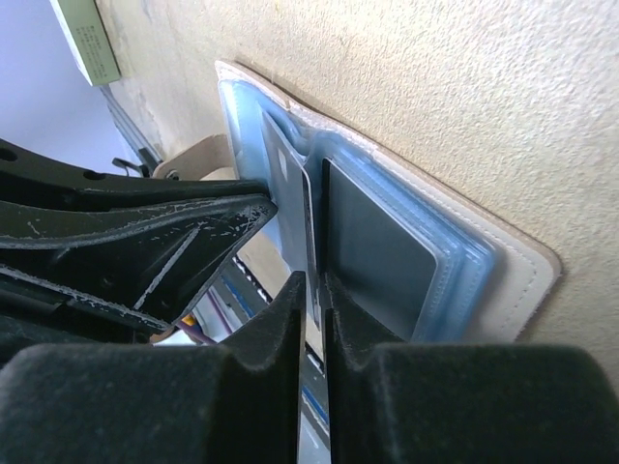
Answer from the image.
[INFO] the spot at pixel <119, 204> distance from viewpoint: 17 centimeters
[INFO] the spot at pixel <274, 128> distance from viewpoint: 15 centimeters
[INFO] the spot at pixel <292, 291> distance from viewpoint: 12 centimeters
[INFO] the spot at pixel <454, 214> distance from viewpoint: 10 centimeters
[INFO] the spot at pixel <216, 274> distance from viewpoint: 19 centimeters
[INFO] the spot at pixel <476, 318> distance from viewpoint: 11 centimeters
